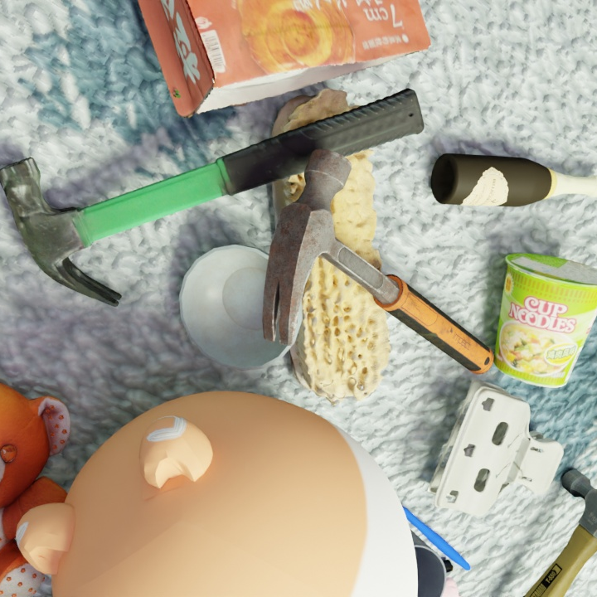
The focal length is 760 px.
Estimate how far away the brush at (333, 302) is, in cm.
65.7
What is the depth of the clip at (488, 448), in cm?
76.5
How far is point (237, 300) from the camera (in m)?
0.619
